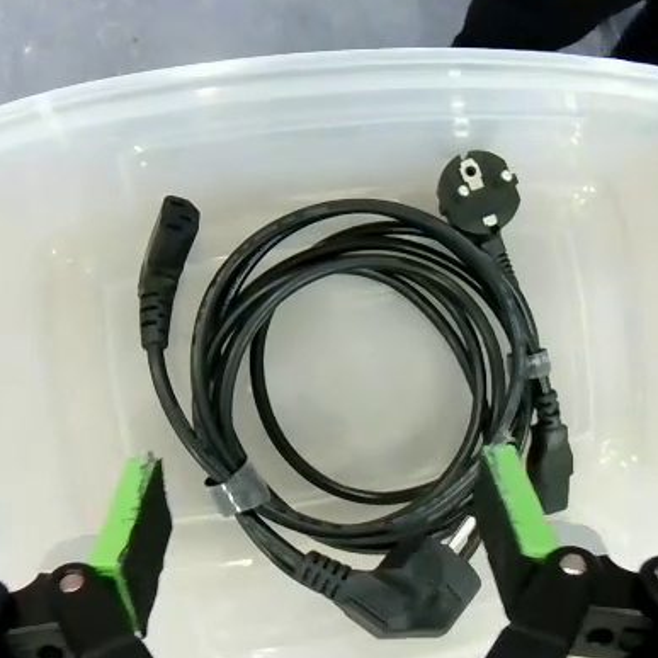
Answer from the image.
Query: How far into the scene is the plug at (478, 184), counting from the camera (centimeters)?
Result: approx. 27 centimeters
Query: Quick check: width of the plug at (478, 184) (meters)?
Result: approx. 0.04 meters
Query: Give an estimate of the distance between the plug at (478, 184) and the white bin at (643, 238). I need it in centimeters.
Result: approx. 10 centimeters
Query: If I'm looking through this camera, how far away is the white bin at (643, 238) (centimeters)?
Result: approx. 29 centimeters
